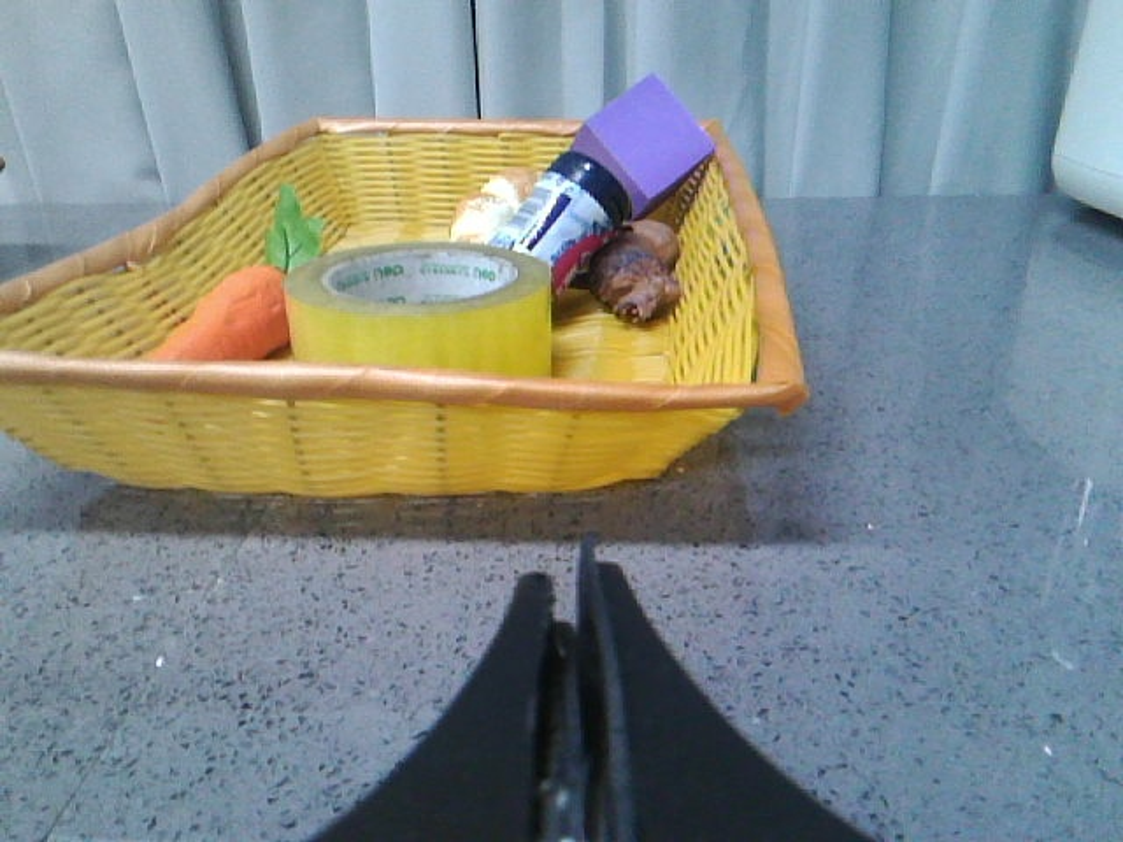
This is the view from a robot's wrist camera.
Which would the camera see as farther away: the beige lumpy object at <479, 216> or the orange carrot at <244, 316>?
The beige lumpy object.
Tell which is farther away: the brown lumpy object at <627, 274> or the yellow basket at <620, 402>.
The brown lumpy object.
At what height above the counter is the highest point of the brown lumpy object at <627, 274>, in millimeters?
Roughly 42 mm.
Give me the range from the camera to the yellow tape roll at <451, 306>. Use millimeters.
Roughly 326 mm.
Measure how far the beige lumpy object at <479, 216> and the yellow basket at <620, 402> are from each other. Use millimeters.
Roughly 254 mm.
